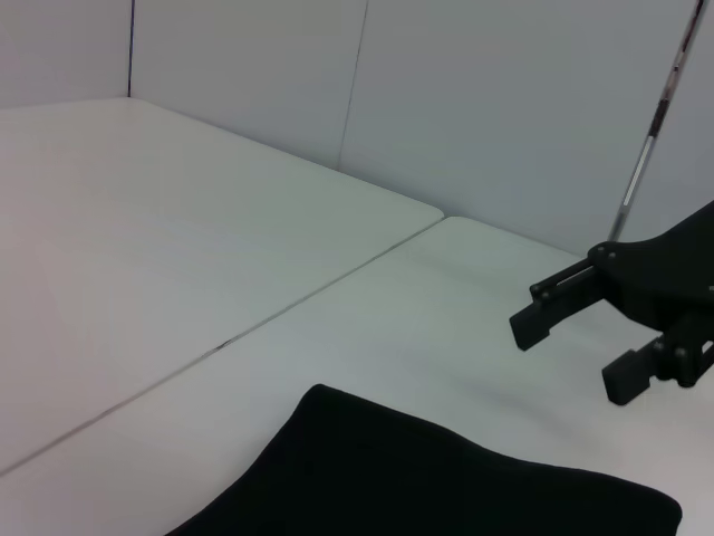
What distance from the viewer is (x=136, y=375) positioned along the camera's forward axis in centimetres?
46.1

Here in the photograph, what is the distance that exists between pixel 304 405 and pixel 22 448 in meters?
0.163

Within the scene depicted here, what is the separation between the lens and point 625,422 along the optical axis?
0.524 m

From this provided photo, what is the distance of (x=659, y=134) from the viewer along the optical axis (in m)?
0.772

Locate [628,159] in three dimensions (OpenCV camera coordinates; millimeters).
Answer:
(323, -131, 793)

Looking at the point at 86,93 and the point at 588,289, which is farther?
the point at 86,93

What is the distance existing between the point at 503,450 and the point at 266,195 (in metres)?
0.463

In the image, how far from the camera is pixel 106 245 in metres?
0.623

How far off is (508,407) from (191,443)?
0.777ft

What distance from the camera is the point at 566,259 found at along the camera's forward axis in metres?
0.826

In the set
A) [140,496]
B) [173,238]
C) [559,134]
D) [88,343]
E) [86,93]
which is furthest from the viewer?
[86,93]

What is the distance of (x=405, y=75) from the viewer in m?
0.884

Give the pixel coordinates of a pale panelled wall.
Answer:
[502,101]

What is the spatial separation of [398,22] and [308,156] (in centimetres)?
22.7

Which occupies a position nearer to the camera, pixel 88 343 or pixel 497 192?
pixel 88 343

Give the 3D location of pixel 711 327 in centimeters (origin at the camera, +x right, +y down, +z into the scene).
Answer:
(19.2, 3.0, 36.4)

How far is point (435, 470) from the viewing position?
412 millimetres

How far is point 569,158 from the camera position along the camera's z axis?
82.2 cm
